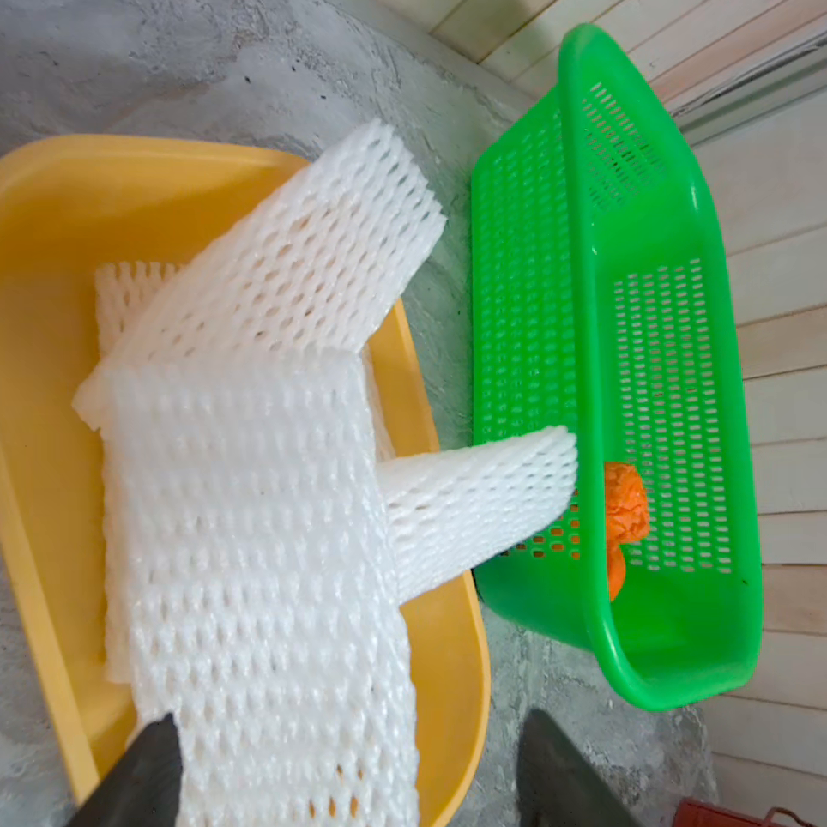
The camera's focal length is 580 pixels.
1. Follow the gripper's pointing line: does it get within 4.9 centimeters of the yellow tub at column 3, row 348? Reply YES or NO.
NO
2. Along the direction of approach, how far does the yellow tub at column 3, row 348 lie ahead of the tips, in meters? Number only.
0.115
